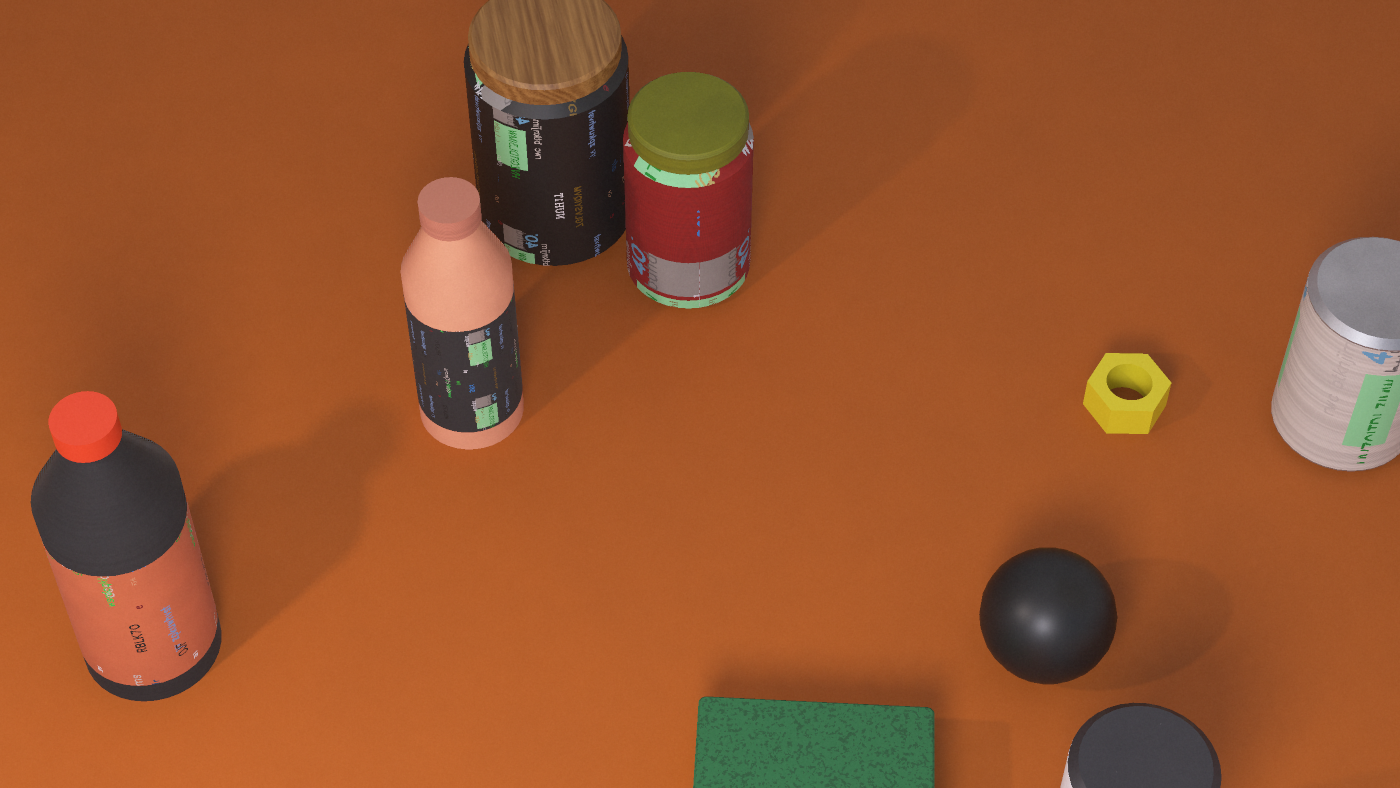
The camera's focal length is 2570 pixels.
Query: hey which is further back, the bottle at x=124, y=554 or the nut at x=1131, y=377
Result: The nut.
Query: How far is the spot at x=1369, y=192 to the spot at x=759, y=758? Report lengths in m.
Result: 0.53m.
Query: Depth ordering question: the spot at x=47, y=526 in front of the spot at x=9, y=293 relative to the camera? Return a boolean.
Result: True
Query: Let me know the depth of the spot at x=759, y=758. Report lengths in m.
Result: 1.20m.
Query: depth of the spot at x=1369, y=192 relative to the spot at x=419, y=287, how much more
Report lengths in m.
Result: 0.20m.
